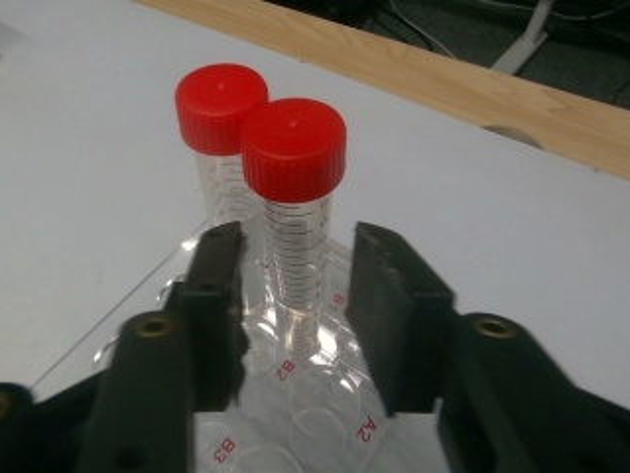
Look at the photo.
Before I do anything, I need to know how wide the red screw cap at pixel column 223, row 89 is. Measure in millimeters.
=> I'd say 16 mm.
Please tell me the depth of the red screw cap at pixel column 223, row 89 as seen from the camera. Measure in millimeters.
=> Close to 92 mm.
